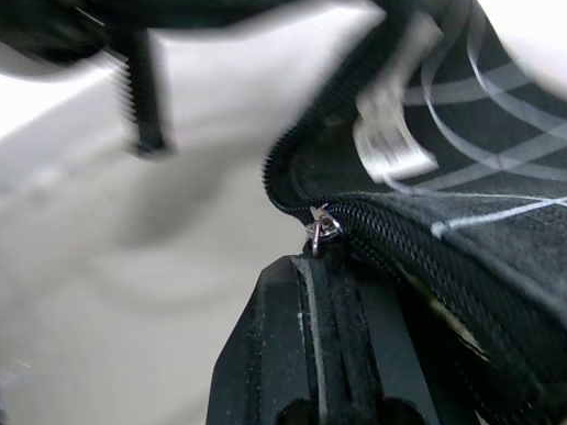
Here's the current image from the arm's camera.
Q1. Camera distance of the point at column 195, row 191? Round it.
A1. ~7 in

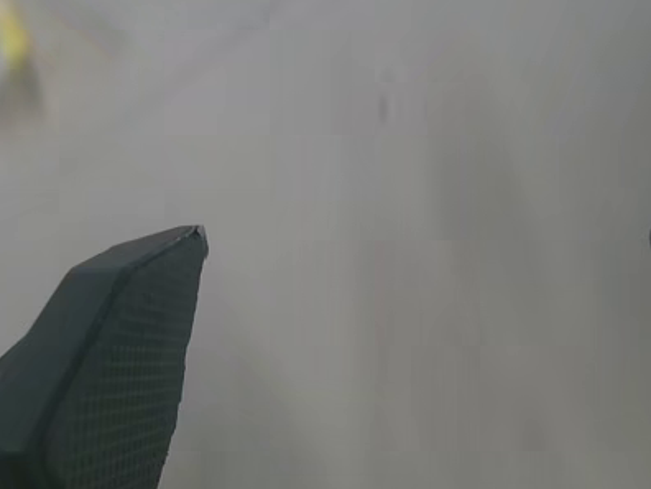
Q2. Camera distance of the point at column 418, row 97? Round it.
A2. ~9 in

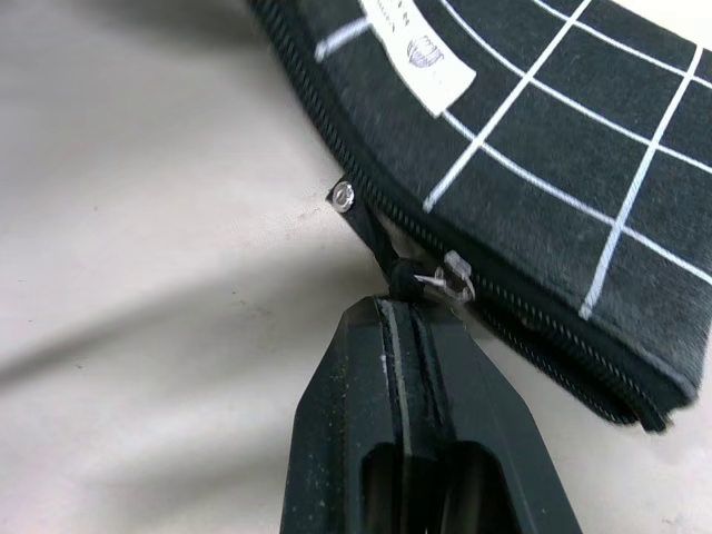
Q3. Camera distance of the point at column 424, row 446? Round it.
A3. ~2 in

